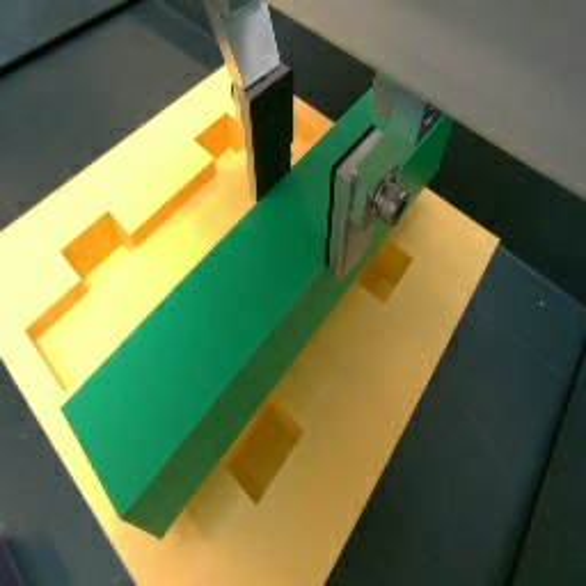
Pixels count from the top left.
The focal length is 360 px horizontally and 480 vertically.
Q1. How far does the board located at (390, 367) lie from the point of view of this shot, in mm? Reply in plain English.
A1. The camera is separated from the board located at (390, 367) by 180 mm.

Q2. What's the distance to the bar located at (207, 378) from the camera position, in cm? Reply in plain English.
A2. From the lens, the bar located at (207, 378) is about 11.6 cm away.

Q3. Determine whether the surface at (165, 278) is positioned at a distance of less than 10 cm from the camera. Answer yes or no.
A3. No.

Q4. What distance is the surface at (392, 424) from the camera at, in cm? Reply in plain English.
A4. In camera coordinates, the surface at (392, 424) has a depth of 16.8 cm.

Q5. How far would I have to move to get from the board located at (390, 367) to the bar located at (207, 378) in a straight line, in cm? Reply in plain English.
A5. From the board located at (390, 367) to the bar located at (207, 378) it is 10.2 cm.

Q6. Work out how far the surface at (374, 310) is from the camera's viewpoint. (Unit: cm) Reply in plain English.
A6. The surface at (374, 310) appears at a camera distance of 19.5 cm.

